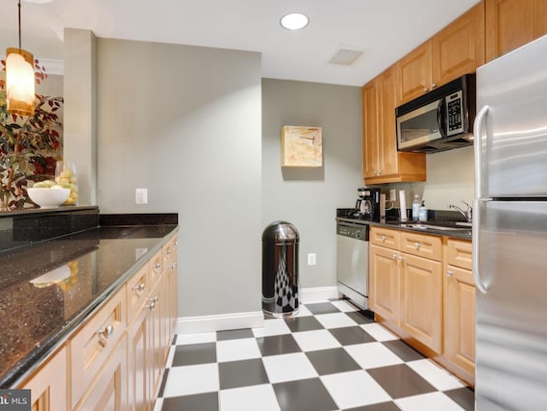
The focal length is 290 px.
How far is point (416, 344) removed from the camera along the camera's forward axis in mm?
2117

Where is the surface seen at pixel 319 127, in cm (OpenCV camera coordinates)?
(49, -84, 312)

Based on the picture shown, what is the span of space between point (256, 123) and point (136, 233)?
1.30 metres

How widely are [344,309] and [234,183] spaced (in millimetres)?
1657

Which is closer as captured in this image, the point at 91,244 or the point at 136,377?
the point at 136,377

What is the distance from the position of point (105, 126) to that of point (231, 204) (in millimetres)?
1148

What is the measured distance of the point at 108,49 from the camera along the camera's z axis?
2257 mm

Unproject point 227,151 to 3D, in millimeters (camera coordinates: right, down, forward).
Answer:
(-387, -450, 2428)

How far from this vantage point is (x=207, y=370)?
186cm

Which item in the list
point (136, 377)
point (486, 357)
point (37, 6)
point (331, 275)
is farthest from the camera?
point (331, 275)

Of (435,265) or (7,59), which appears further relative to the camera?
(435,265)

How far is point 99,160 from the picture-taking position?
7.39ft

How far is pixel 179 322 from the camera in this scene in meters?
2.33

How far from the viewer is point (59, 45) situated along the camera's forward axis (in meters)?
2.41

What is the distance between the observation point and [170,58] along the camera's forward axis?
235 centimetres

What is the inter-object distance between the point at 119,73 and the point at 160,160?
2.41ft

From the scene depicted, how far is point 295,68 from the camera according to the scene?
282 cm

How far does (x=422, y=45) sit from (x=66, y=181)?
9.44 ft

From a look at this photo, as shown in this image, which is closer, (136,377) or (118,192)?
(136,377)

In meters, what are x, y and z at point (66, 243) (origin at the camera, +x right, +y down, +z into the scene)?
(-1.05, 0.19, 1.47)

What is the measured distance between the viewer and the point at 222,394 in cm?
163

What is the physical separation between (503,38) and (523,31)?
0.12 metres

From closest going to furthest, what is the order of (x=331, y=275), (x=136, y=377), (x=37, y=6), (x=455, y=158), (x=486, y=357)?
(x=136, y=377) < (x=486, y=357) < (x=37, y=6) < (x=455, y=158) < (x=331, y=275)
